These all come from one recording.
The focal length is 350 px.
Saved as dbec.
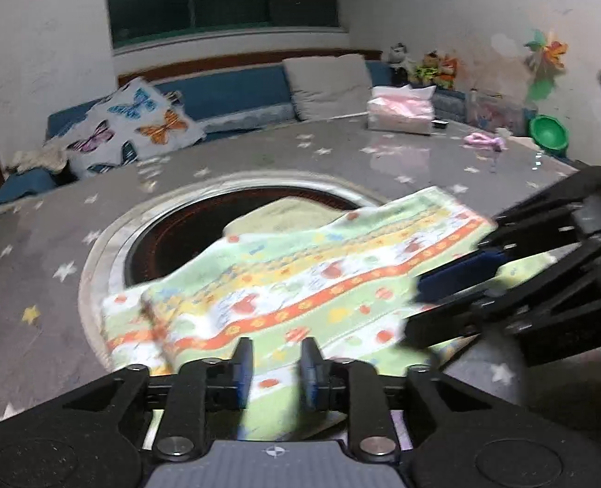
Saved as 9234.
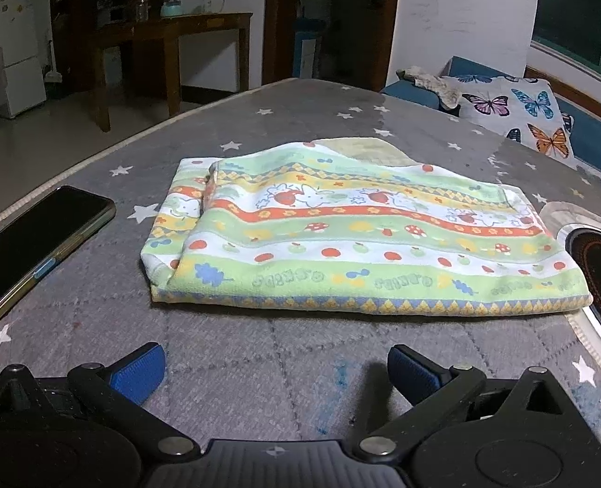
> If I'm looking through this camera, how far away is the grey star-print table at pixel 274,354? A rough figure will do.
7 inches
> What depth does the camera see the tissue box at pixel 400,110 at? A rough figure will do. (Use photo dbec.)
23 inches
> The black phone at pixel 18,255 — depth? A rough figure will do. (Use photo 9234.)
7 inches
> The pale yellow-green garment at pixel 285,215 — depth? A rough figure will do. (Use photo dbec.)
13 inches
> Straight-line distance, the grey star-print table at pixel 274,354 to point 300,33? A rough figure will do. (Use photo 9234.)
123 inches
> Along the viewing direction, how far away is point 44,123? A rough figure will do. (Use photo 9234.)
93 inches
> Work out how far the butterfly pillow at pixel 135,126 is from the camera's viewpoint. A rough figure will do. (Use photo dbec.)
53 inches
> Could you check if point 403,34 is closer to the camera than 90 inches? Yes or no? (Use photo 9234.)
yes
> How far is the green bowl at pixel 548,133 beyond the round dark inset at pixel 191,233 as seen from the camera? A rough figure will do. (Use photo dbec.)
48 inches
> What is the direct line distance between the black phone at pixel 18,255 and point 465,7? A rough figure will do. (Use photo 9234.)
83 inches
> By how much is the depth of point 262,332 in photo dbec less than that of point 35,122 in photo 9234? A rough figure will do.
88 inches
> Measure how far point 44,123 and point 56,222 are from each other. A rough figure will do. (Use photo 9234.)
125 inches
